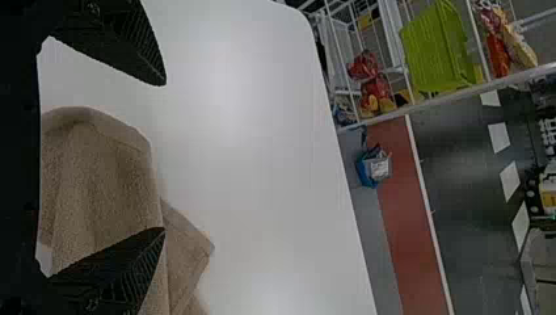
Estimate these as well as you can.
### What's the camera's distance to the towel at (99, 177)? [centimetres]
23.7 cm.

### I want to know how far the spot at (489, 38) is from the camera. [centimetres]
It's 100.5 cm away.

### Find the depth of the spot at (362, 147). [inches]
It's about 82.8 in away.

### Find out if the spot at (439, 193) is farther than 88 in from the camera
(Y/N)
Y

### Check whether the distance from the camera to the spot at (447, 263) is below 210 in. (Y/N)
Y

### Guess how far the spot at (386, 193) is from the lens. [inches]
Maybe 88.1 in.

